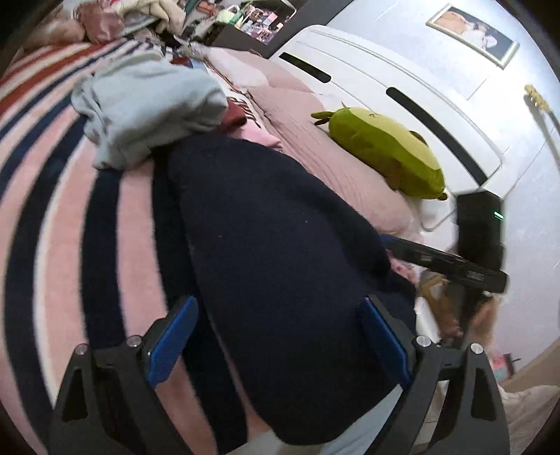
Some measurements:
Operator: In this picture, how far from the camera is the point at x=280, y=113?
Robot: It's about 517 millimetres away.
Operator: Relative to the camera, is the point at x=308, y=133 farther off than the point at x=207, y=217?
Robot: Yes
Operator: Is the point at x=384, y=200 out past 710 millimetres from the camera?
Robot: No
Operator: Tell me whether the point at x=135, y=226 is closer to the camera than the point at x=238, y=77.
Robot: Yes
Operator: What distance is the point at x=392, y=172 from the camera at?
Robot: The depth is 445 millimetres.
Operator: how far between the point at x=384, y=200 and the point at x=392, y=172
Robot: Looks like 95 millimetres.
